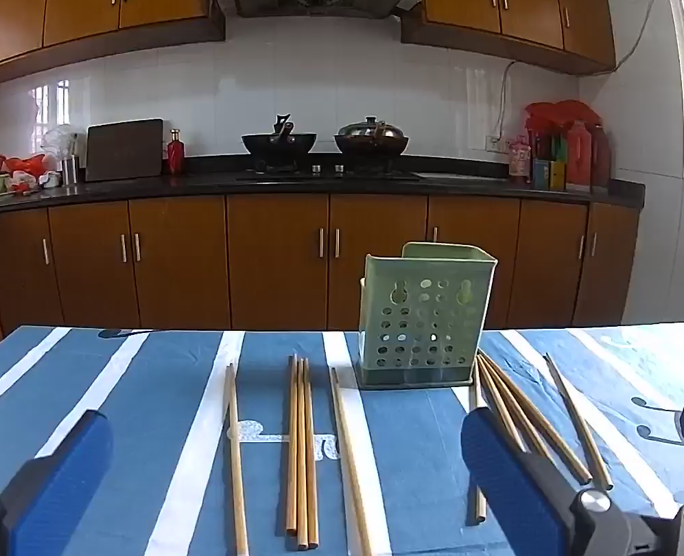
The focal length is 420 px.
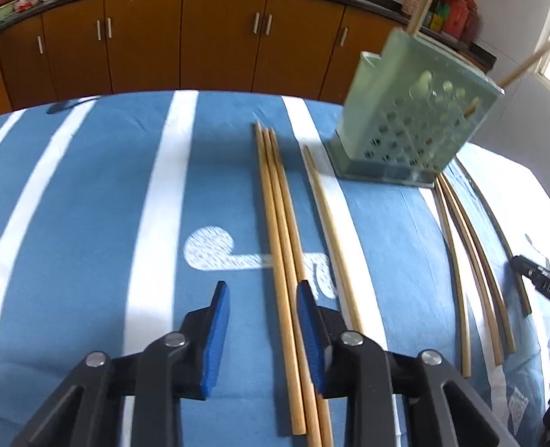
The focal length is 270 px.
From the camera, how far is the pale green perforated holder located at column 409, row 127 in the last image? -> about 0.6 feet
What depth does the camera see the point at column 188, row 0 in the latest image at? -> about 2.6 feet
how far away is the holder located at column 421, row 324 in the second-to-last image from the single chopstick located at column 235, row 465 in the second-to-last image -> about 0.7 feet
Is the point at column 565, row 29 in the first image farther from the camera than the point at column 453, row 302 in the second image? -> yes
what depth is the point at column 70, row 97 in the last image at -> about 3.3 feet
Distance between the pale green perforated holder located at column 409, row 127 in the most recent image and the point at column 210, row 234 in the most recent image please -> about 0.6 feet
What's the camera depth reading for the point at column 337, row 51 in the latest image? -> about 3.6 feet
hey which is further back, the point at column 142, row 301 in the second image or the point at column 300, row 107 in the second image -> the point at column 300, row 107 in the second image
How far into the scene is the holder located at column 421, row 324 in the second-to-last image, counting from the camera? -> about 1.3 feet
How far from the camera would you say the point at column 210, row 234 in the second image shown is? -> about 0.6 feet
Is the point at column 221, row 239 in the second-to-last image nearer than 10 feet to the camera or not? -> yes
